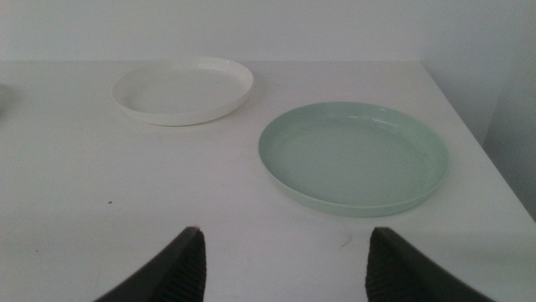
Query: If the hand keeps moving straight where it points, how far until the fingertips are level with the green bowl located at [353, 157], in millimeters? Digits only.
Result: 273
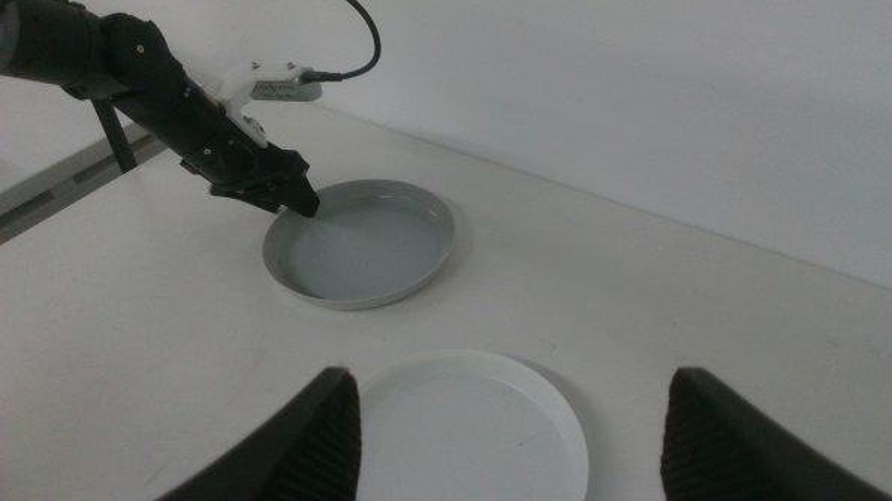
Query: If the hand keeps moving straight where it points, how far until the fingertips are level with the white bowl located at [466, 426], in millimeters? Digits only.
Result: 329
